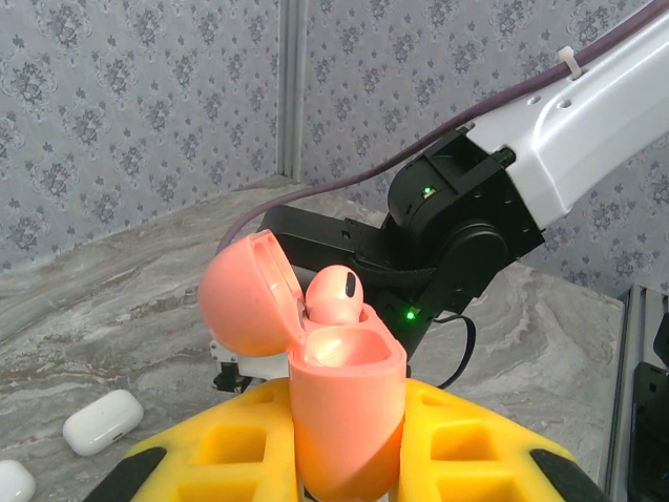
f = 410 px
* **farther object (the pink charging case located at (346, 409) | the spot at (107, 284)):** the spot at (107, 284)
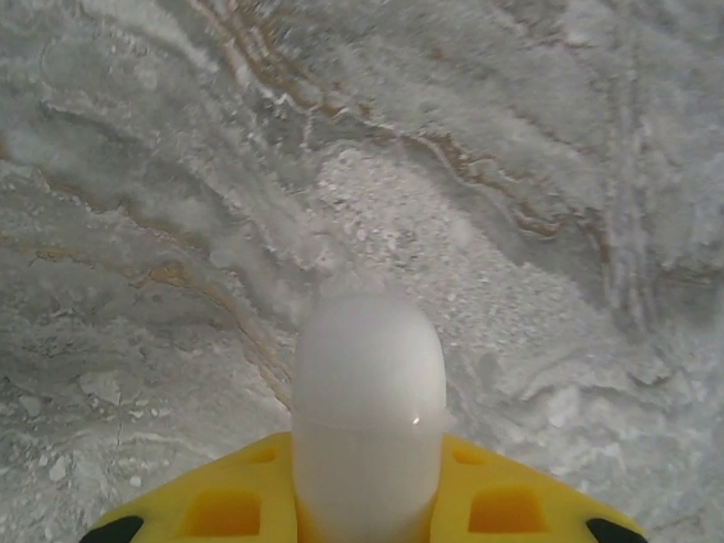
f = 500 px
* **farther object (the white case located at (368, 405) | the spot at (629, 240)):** the spot at (629, 240)
